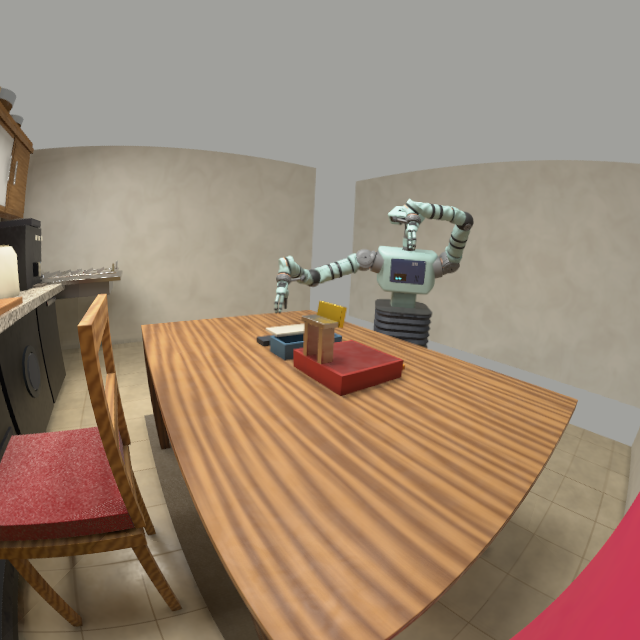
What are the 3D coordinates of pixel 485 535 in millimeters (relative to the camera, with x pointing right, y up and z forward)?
(255, -332, 344)

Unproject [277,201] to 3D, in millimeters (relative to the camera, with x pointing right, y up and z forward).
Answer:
(-616, 1717, 4210)

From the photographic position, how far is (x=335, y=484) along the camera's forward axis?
19.20 inches

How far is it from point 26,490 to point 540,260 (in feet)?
13.777

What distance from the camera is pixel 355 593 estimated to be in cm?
27.3

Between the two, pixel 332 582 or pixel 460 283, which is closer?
pixel 332 582

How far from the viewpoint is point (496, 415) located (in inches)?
28.18

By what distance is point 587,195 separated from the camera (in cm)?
220.9

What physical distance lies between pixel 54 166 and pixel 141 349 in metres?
2.554

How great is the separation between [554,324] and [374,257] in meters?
2.632

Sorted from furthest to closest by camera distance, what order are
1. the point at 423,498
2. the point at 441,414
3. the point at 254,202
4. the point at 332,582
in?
the point at 254,202 > the point at 441,414 > the point at 423,498 > the point at 332,582

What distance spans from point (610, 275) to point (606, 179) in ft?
3.363

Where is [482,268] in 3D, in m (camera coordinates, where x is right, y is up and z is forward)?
(2.045, 0.648, 3.472)

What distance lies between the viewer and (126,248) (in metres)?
3.172

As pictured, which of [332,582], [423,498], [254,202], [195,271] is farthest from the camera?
[254,202]

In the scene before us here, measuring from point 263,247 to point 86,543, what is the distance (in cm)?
411.8

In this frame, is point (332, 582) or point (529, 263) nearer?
point (332, 582)

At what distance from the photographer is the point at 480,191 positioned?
3321 mm

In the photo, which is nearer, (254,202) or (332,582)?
(332,582)

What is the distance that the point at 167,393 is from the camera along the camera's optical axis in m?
0.768

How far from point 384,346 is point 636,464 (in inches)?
76.04

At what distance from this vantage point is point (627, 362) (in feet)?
6.623

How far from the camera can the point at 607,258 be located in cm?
214.7
